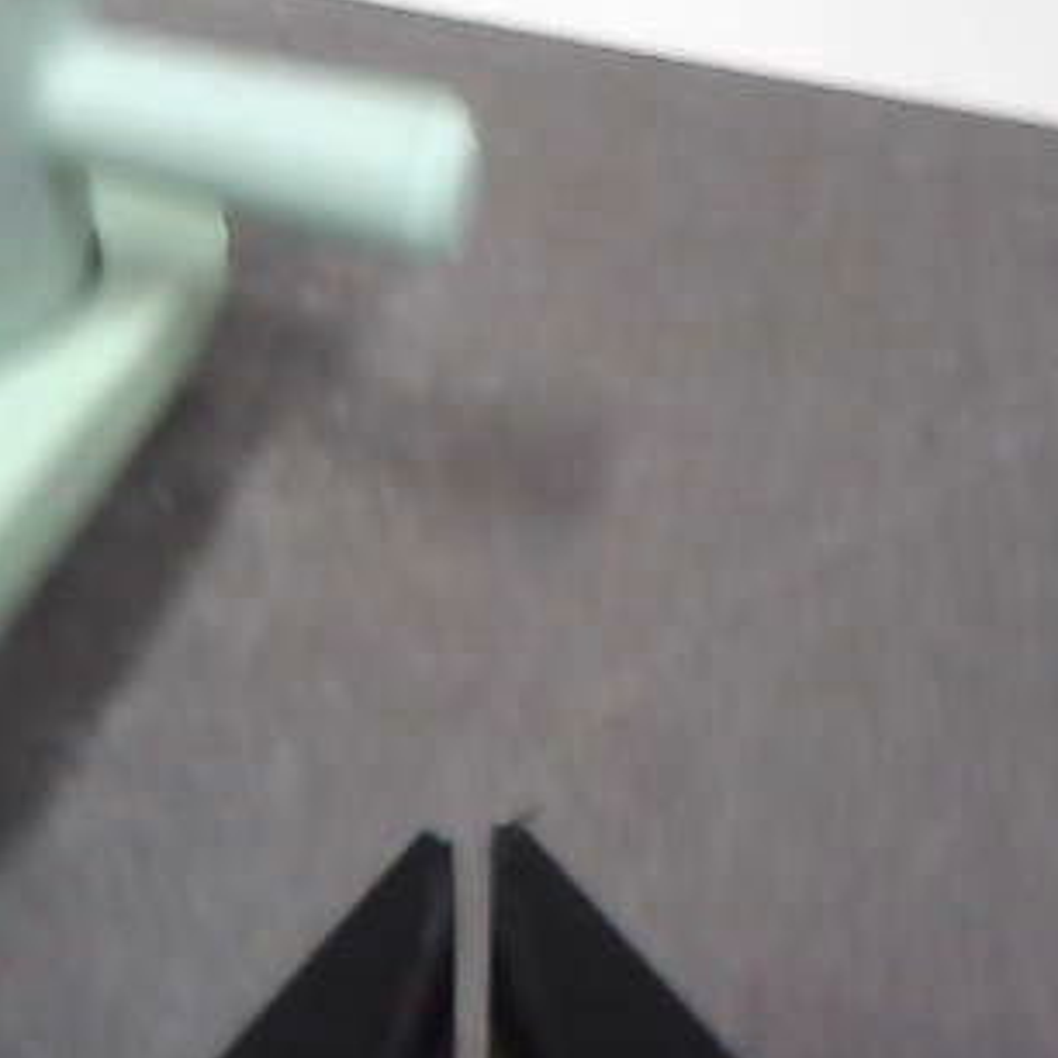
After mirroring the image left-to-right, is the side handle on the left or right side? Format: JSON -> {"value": "right"}
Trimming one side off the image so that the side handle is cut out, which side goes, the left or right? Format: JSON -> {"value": "left"}
